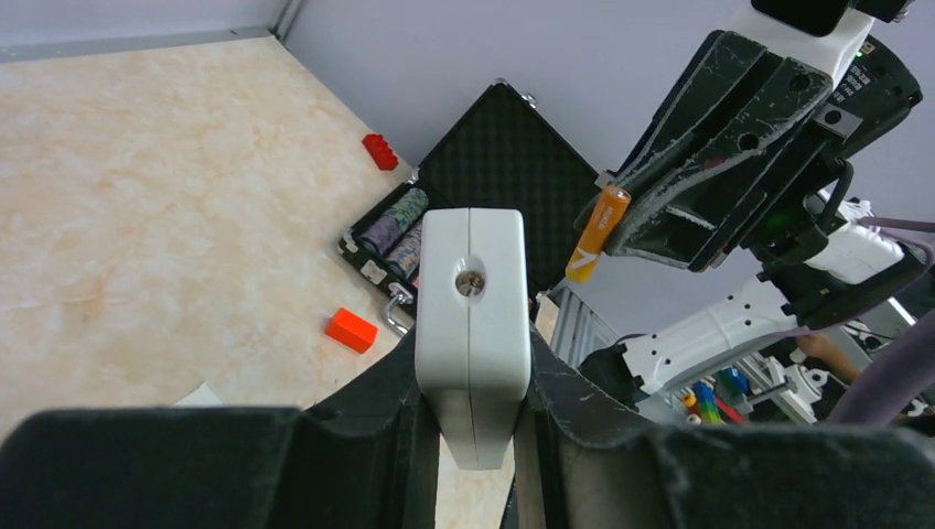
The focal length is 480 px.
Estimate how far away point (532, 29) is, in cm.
75.9
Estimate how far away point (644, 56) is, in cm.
73.2
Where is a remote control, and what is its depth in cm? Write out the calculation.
Position in the image: (472, 320)
Edge pixels: (416, 339), (528, 339)
Apparent size = 528 − 416 = 112 px
Actual size ≈ 2.0 cm
Depth = focal length × actual size / apparent size = 480 × 2.0 / 112 = 8.6 cm
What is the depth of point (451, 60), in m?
0.819
